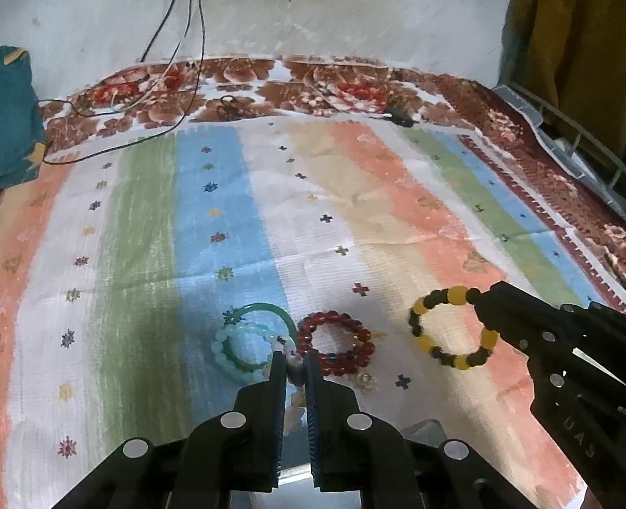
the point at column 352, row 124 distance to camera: 679 millimetres
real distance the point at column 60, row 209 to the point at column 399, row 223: 530 millimetres
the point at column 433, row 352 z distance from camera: 306 millimetres
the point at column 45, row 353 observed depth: 228 millimetres
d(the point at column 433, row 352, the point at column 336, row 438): 269 millimetres
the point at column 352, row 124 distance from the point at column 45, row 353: 709 millimetres
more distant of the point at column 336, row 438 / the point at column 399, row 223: The point at column 399, row 223
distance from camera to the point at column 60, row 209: 378 millimetres
